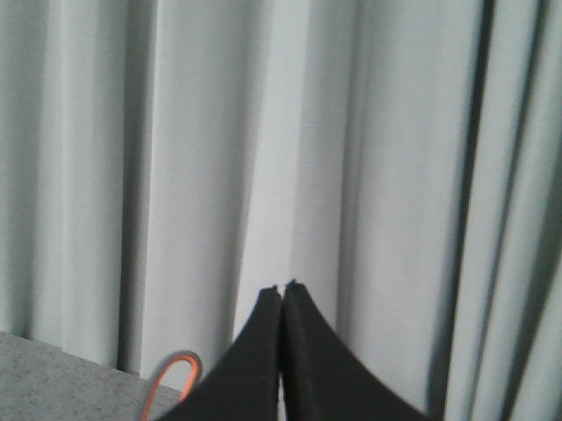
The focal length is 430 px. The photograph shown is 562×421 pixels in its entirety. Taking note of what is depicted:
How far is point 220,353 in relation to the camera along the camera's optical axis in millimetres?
530

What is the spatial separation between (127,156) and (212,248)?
151mm

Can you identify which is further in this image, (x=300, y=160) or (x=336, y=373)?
(x=300, y=160)

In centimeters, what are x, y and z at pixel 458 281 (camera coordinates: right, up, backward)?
(17.9, -8.2, -44.3)

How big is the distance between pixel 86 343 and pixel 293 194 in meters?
0.344

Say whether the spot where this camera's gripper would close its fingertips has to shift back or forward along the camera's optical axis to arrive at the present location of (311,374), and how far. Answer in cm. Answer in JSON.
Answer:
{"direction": "back", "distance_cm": 4.6}

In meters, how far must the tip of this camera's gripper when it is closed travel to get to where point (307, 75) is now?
0.314

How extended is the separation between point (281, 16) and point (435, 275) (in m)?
0.297

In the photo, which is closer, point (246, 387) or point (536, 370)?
point (246, 387)

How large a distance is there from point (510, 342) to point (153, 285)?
38.6 cm

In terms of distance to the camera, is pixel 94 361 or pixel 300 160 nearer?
pixel 300 160

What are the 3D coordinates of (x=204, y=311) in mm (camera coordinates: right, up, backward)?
(-96, -132, -515)

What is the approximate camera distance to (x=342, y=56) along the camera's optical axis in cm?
41.2

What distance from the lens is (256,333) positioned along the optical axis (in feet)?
0.281

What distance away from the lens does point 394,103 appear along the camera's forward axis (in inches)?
17.00

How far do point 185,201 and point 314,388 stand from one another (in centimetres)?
42.8

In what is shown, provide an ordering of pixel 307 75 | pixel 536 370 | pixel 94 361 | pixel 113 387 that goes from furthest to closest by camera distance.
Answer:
1. pixel 94 361
2. pixel 113 387
3. pixel 536 370
4. pixel 307 75

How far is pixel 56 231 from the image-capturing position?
1.900 feet

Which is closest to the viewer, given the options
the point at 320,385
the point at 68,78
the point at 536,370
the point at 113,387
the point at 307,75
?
the point at 320,385

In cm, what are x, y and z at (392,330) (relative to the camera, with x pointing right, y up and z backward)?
(11.7, -13.9, -46.6)

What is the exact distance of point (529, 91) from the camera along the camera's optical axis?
0.381 metres

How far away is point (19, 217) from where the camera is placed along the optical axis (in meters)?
0.577

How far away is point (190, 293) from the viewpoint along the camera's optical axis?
20.12 inches

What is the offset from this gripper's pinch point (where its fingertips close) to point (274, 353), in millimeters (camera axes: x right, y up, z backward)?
(-3, 4, 38)

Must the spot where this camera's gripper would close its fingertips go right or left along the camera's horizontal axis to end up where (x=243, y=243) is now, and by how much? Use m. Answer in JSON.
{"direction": "left", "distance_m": 0.047}

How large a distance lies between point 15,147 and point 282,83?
0.374 m

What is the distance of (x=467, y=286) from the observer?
1.381 ft
